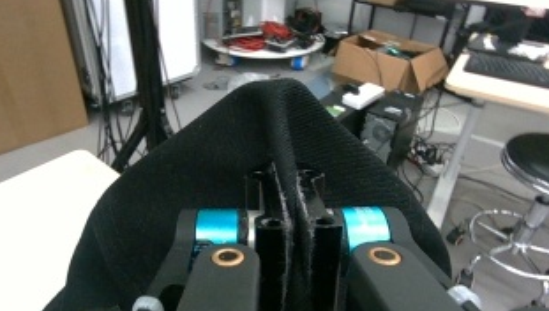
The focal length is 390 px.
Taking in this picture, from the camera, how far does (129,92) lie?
215.1cm

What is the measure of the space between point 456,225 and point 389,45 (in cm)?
150.3

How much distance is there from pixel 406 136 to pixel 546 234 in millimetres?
647

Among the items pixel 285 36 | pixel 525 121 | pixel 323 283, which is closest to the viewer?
pixel 323 283

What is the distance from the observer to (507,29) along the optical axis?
1.489m

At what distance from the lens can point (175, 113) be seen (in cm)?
228.0

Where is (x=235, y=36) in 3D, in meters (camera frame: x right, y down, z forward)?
(-0.303, -0.906, 2.957)

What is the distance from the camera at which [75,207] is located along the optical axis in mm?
644

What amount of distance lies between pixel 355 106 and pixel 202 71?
156.5cm

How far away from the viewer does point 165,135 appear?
160.2 centimetres

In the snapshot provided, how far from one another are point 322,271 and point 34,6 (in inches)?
81.39

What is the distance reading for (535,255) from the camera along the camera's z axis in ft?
4.685

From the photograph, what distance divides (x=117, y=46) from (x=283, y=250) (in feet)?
7.056

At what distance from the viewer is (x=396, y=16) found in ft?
10.122

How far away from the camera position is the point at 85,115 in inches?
81.95

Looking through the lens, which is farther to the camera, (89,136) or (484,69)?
(89,136)

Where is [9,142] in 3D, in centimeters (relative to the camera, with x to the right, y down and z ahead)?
(-135.0, -6.9, 184.4)

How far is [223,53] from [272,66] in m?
0.391

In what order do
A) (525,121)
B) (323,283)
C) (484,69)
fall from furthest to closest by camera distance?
(525,121) > (484,69) > (323,283)

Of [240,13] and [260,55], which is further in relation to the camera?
[240,13]

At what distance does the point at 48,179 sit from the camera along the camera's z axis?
27.82 inches

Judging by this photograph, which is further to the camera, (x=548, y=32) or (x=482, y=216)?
(x=548, y=32)

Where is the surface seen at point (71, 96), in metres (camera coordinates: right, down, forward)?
(-1.086, -0.317, 1.977)
